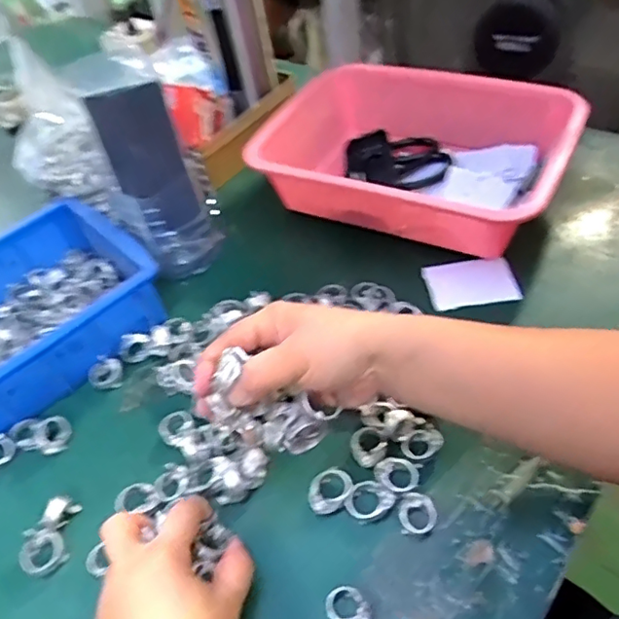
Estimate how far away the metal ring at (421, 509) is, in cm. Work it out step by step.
Endpoints: (417, 492), (417, 535)
Actual span ≈ 3.0 cm
Span in the image = 535 - 492 = 43 px
Focal length ≈ 580 px
Distance = focal length * actual span / span in the image = 580 * 3.0 / 43 = 40.5 cm
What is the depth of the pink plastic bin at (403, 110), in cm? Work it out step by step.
Endpoints: (275, 112), (559, 183)
Actual span ≈ 30.6 cm
Span in the image = sqrt((559 - 275)^2 + (183 - 112)^2) = 293 px
Distance = focal length * actual span / span in the image = 580 * 30.6 / 293 = 60.6 cm
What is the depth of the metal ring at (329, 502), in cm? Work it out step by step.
Endpoints: (331, 467), (331, 514)
Actual span ≈ 3.4 cm
Span in the image = 514 - 467 = 47 px
Distance = focal length * actual span / span in the image = 580 * 3.4 / 47 = 42.0 cm
